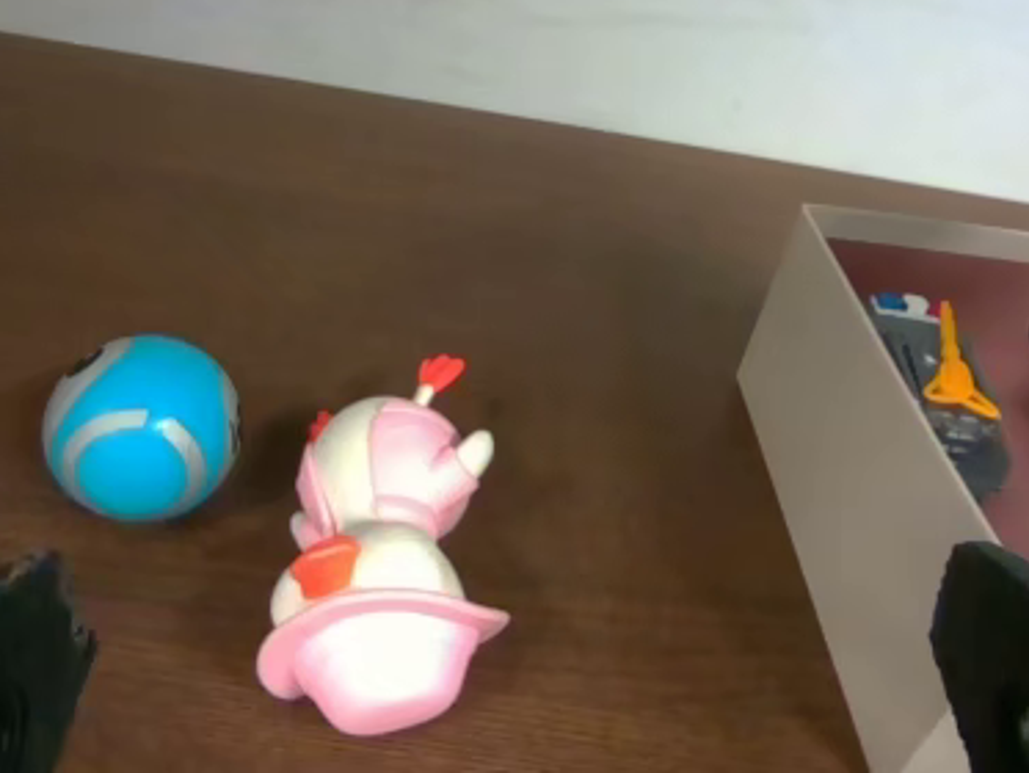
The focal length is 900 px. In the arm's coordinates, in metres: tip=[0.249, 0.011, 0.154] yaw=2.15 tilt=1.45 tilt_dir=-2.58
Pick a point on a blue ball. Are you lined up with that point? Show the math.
Blue ball: pixel (142, 423)
Spot straight below the gripper: below the picture
Error right in the picture ≈ -0.093 m
Error up in the picture ≈ 0.137 m
Picture right, in the arm's axes = (cos(yaw), sin(yaw)) = (cos(2.15), sin(2.15)) = (-0.547, 0.837)
Picture up, in the arm's axes = (-sin(yaw), cos(yaw)) = (-0.837, -0.547)
Move = error right * picture right + error up * picture up = -0.093 * (-0.547, 0.837) + 0.137 * (-0.837, -0.547) = (-0.064, -0.153) m
Target = tip + move = (0.249, 0.011) + (-0.064, -0.153) = (0.185, -0.142) m
Length of the move = sqrt((-0.064)^2 + (-0.153)^2) = 0.166 m
Lined up (within 0.02 m)? 0.166 >= 0.02, so no
